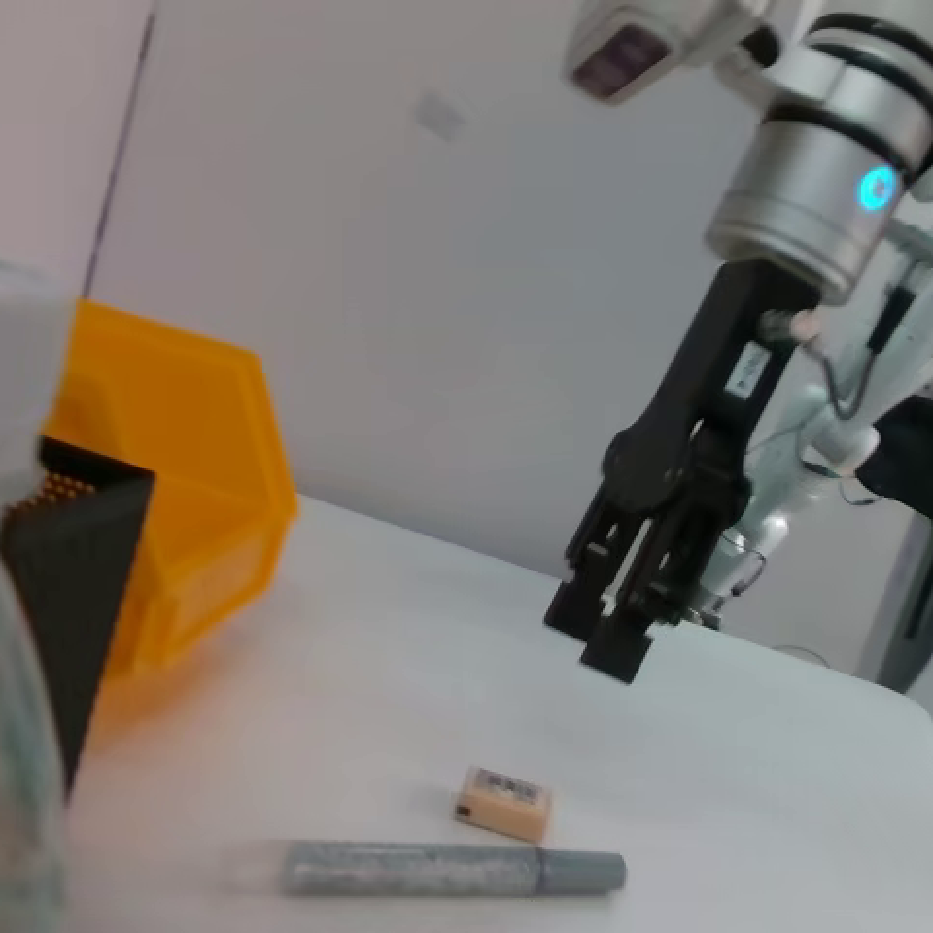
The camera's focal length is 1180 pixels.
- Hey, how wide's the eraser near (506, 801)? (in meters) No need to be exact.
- Looks like 0.02 meters.
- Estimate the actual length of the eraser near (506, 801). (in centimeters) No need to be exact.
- close to 3 centimeters
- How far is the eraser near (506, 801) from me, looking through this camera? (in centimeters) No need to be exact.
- Estimated at 41 centimeters.
